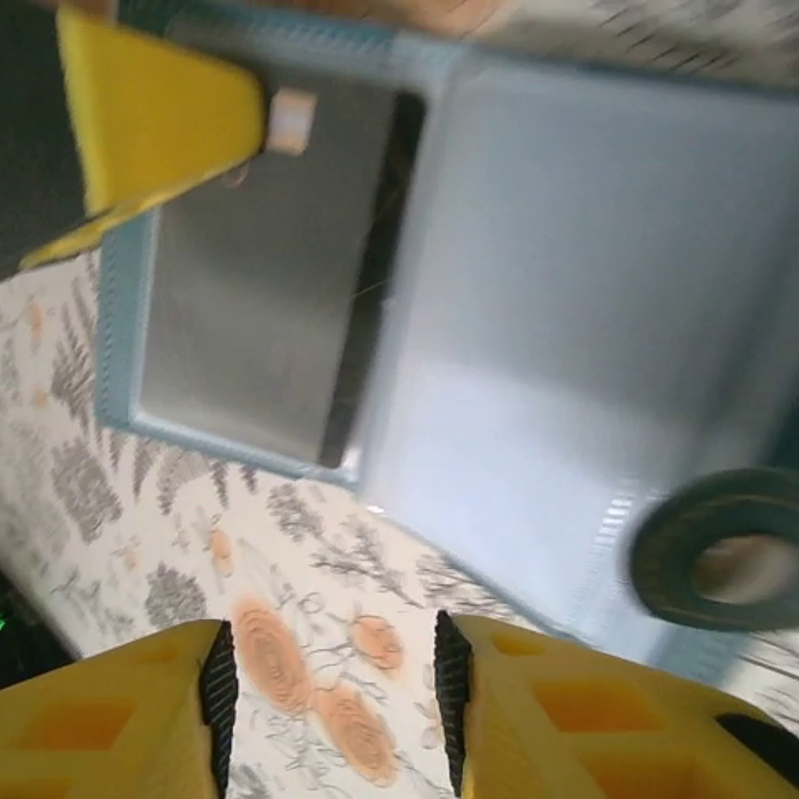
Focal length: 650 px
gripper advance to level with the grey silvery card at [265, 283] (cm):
7.4
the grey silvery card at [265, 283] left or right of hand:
left
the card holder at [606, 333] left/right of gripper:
right
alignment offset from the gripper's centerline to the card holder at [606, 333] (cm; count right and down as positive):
[4.5, -3.7]
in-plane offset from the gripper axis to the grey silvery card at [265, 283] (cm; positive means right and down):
[-1.5, -3.3]
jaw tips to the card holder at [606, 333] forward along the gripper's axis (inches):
1.2
